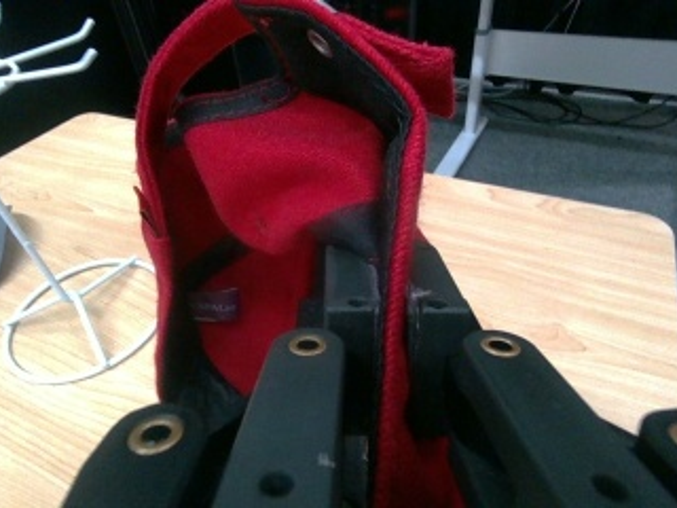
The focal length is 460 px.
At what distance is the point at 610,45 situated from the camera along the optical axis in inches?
54.60

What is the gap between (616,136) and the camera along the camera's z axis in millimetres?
1713

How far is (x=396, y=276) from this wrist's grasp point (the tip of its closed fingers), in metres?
0.028

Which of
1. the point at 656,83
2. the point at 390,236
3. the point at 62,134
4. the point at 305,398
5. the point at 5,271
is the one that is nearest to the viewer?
the point at 305,398

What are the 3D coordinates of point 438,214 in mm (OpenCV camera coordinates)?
(101, -39, 464)

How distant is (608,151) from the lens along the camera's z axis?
163.8 centimetres

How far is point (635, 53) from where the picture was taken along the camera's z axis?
4.500ft

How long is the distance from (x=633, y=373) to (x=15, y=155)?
75.7 cm

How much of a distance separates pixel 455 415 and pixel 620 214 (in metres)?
0.453

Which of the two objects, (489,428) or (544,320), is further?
(544,320)

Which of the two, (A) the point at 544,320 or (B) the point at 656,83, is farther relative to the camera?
(B) the point at 656,83

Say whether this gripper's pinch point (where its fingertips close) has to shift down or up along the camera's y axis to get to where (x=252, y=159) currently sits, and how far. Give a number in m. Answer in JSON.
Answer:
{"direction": "up", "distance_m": 0.032}

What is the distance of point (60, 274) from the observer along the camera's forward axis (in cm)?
43.6

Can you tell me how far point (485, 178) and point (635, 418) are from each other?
135.9cm

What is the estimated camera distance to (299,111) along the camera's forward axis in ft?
0.415

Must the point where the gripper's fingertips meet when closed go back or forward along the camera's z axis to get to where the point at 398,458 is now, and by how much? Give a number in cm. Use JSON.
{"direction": "back", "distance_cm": 3.3}

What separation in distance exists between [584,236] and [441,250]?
0.134m

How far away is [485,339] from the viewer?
7.4 centimetres

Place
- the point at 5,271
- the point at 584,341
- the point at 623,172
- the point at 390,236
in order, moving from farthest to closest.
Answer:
1. the point at 623,172
2. the point at 5,271
3. the point at 584,341
4. the point at 390,236

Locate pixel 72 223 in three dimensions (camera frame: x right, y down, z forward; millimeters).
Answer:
(-291, -34, 497)

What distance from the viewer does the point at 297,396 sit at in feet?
0.202

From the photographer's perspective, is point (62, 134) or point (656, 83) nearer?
point (62, 134)

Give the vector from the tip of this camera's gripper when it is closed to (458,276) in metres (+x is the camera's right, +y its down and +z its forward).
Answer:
(0.096, 0.013, 0.287)

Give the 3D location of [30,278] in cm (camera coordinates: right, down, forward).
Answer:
(-29.6, 2.3, 43.5)

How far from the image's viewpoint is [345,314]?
81mm

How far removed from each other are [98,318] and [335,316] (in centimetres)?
37.4

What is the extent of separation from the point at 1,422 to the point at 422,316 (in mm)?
369
